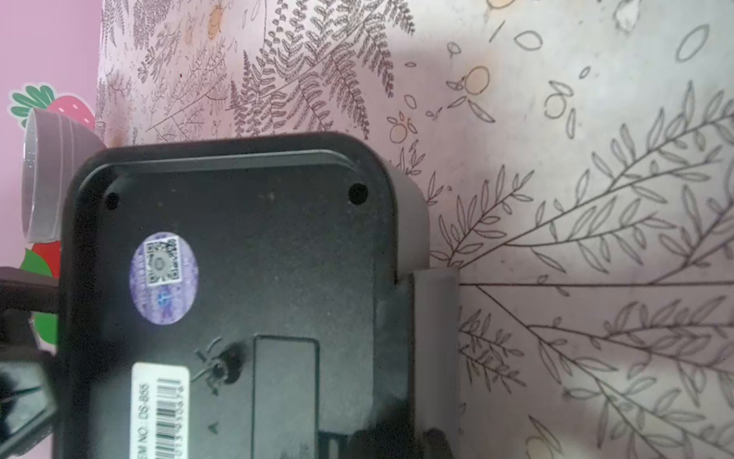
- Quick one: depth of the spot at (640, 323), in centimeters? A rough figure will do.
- Approximately 9 centimeters.
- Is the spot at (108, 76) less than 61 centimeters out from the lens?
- yep
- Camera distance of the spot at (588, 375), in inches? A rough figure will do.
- About 4 inches.
